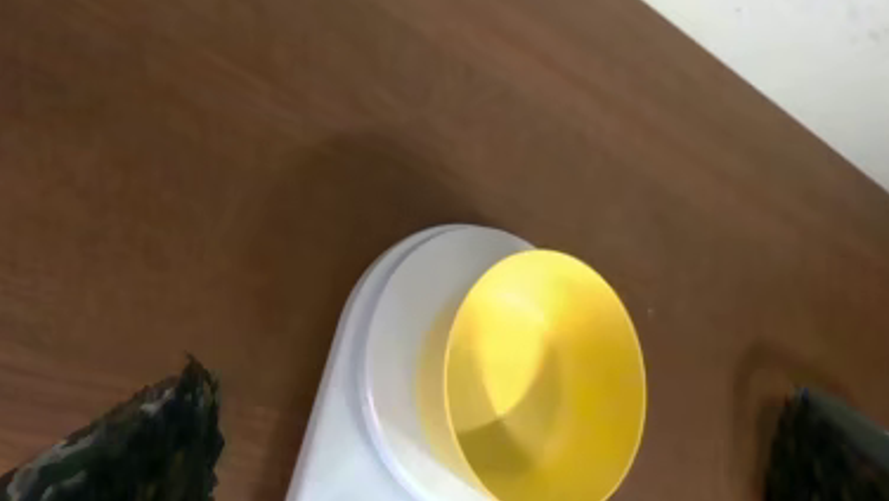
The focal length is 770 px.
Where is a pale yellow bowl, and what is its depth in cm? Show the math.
Location: (530, 374)
Endpoints: (459, 306), (626, 473)
Apparent span = √((626 − 459)² + (473 − 306)²) = 236 px
Physical span ≈ 11.2 cm
Depth = focal length × physical span / apparent span = 770 × 11.2 / 236 = 36.5 cm
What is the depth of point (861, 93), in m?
0.67
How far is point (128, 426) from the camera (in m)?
0.08
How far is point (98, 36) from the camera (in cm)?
35.1
